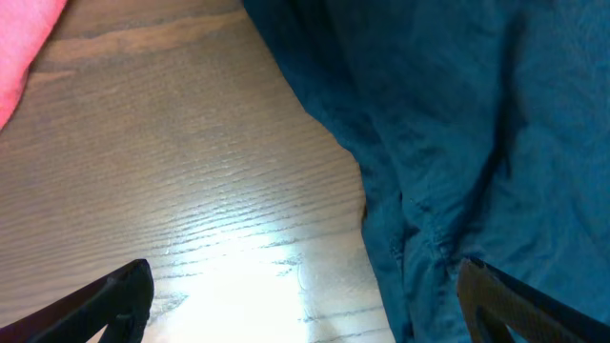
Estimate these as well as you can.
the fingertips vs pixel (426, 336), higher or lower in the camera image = higher
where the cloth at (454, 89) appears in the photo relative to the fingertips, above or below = above
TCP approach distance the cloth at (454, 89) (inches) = 5.7
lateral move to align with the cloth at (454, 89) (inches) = 4.1 right
